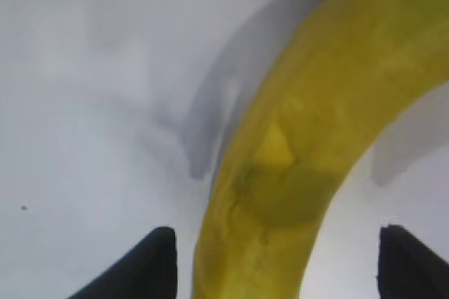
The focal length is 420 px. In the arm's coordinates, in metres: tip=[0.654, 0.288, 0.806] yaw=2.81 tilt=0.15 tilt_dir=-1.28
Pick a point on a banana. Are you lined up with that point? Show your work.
Banana: pixel (286, 176)
Going straight down, the gripper lands at: (277, 256)
Error right in the image ≈ 0.002 m
Error up in the image ≈ 0.025 m
Image right, in the arm's axes = (cos(yaw), sin(yaw)) = (cos(2.81), sin(2.81)) = (-0.946, 0.326)
Image up, in the arm's axes = (-sin(yaw), cos(yaw)) = (-0.326, -0.946)
Move = error right × image right + error up × image up = 0.002 × (-0.946, 0.326) + 0.025 × (-0.326, -0.946) = (-0.010, -0.023) m
New position = tip + move = (0.654, 0.288) + (-0.010, -0.023) = (0.644, 0.265) m
Distance to move = √((-0.010)² + (-0.023)²) = 0.025 m
Lined up (within 0.02 m)? 0.025 ≥ 0.02, so no
